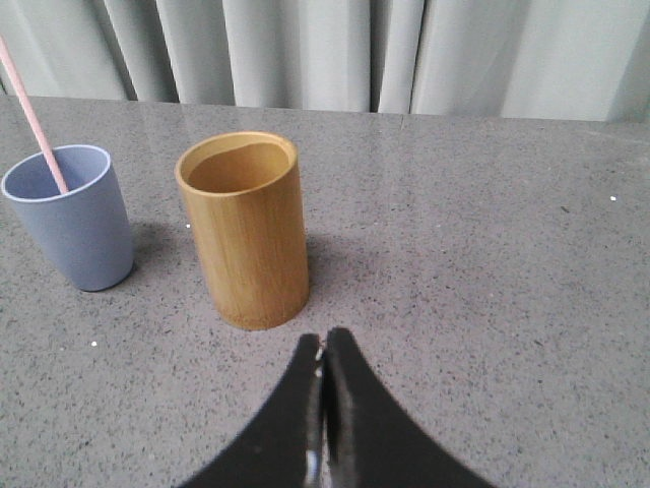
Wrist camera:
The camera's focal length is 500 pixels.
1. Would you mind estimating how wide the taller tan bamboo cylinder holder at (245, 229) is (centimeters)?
About 7.6 cm.
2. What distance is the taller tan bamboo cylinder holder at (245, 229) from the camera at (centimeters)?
About 31.6 cm.
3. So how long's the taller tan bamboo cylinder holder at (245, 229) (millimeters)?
About 146 mm.
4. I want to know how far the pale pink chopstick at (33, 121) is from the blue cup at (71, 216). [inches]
About 3.5 in.
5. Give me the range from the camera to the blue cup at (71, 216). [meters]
About 0.359 m.
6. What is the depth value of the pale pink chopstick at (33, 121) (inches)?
About 15.2 in.
